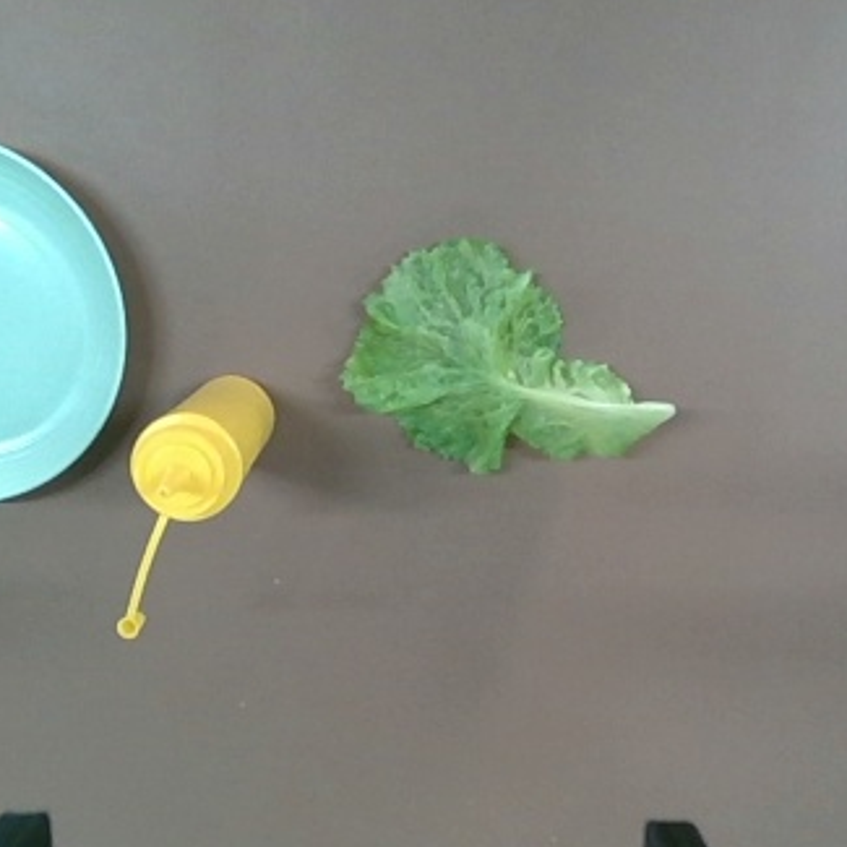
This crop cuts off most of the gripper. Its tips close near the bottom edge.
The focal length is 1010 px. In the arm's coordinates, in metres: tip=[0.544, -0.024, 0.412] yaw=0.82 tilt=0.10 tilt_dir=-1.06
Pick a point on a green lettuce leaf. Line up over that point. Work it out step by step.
Green lettuce leaf: at (454, 355)
Going straight down, the gripper lands at: (418, 430)
Gap right in the picture ≈ 0.020 m
Gap up in the picture ≈ 0.043 m
Picture right, in the arm's axes = (cos(yaw), sin(yaw)) = (cos(0.82), sin(0.82)) = (0.682, 0.731)
Picture up, in the arm's axes = (-sin(yaw), cos(yaw)) = (-0.731, 0.682)
Move = gap right * picture right + gap up * picture up = 0.020 * (0.682, 0.731) + 0.043 * (-0.731, 0.682) = (-0.018, 0.044) m
Target = tip + move = (0.544, -0.024) + (-0.018, 0.044) = (0.526, 0.020) m
Distance to move = sqrt((-0.018)^2 + 0.044^2) = 0.048 m
Already lined up (within 0.02 m)? 0.048 >= 0.02, so no
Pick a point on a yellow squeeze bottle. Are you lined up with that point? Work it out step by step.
Yellow squeeze bottle: at (194, 457)
Going straight down, the gripper lands at: (418, 430)
Gap right in the picture ≈ -0.090 m
Gap up in the picture ≈ 0.013 m (measured in the arm's xy plane; from this camera angle, the point appears below the landing spot)
Picture right, in the arm's axes = (cos(yaw), sin(yaw)) = (cos(0.82), sin(0.82)) = (0.682, 0.731)
Picture up, in the arm's axes = (-sin(yaw), cos(yaw)) = (-0.731, 0.682)
Move = gap right * picture right + gap up * picture up = -0.090 * (0.682, 0.731) + 0.013 * (-0.731, 0.682) = (-0.071, -0.057) m
Target = tip + move = (0.544, -0.024) + (-0.071, -0.057) = (0.473, -0.081) m
Distance to move = sqrt((-0.071)^2 + (-0.057)^2) = 0.091 m
Lined up (within 0.02 m)? 0.091 >= 0.02, so no
